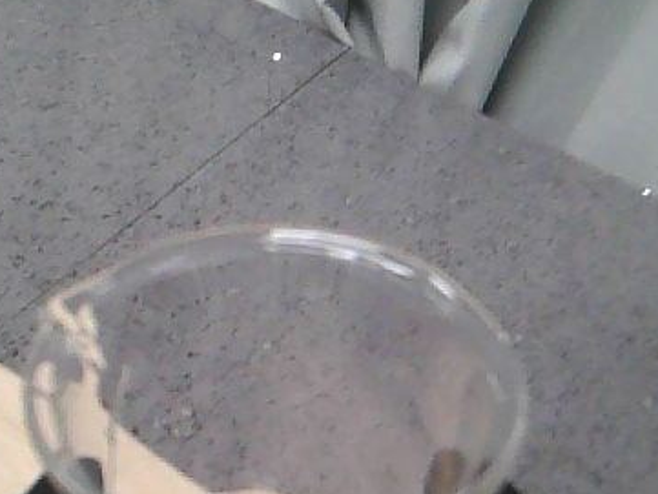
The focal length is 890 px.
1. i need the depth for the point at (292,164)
42.9 cm
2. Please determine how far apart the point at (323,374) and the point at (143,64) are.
36.0 cm
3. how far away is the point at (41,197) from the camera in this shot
36.2 cm
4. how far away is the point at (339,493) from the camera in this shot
13.2 cm
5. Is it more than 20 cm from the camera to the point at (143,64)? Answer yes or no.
Yes
